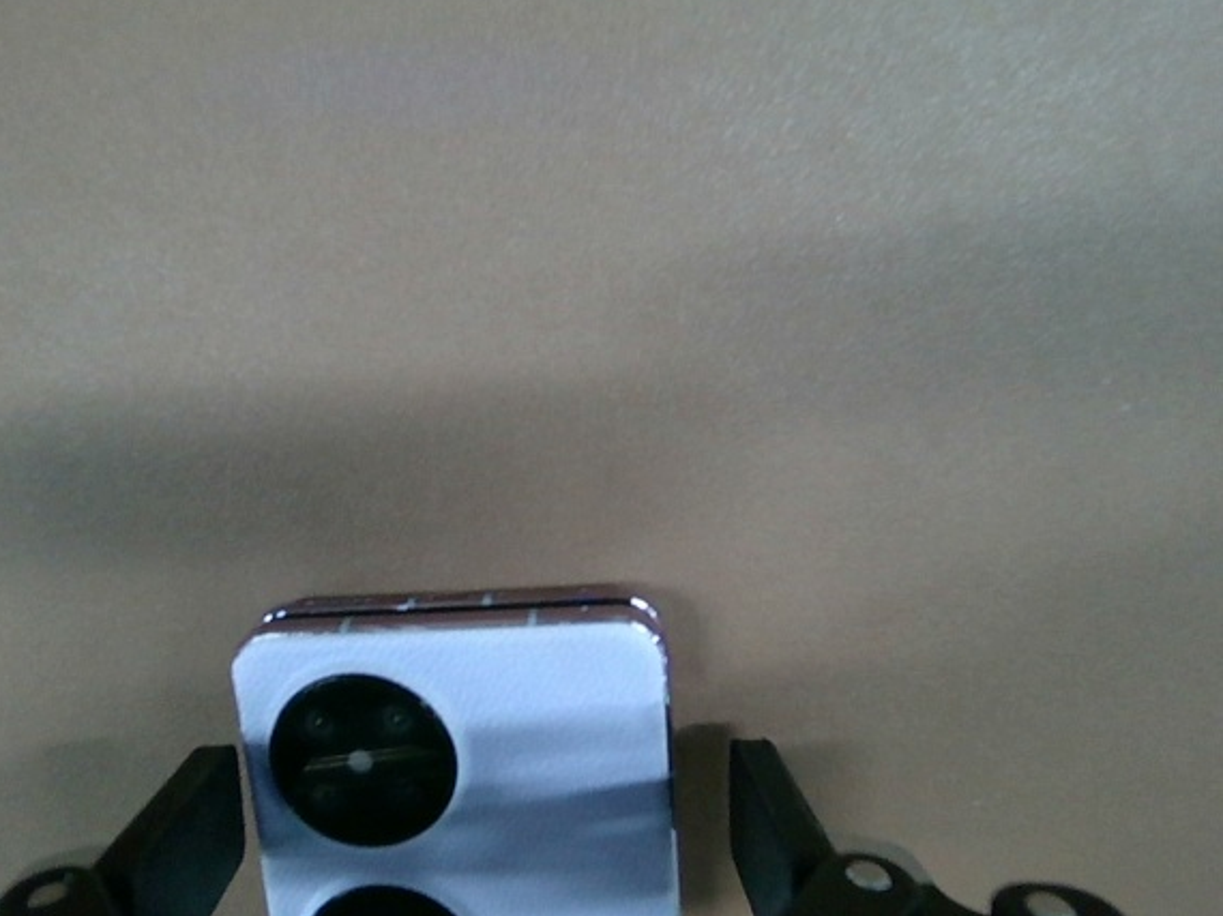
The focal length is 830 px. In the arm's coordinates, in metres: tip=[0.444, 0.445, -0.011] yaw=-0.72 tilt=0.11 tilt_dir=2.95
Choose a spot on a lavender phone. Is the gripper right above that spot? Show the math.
Lavender phone: pixel (462, 796)
Going straight down, the gripper lands at: (486, 758)
Offset right in the picture ≈ 0.001 m
Offset up in the picture ≈ 0.010 m (measured parallel to the ground, though from here the point appears below the landing spot)
Picture right, in the arm's axes = (cos(yaw), sin(yaw)) = (cos(-0.72), sin(-0.72)) = (0.752, -0.659)
Picture up, in the arm's axes = (-sin(yaw), cos(yaw)) = (0.659, 0.752)
Move = offset right × picture right + offset up × picture up = 0.001 × (0.752, -0.659) + 0.010 × (0.659, 0.752) = (0.007, 0.007) m
New position = tip + move = (0.444, 0.445) + (0.007, 0.007) = (0.451, 0.452) m
Length of the move = √(0.007² + 0.007²) = 0.010 m
Lined up (within 0.02 m)? 0.010 < 0.02, so yes
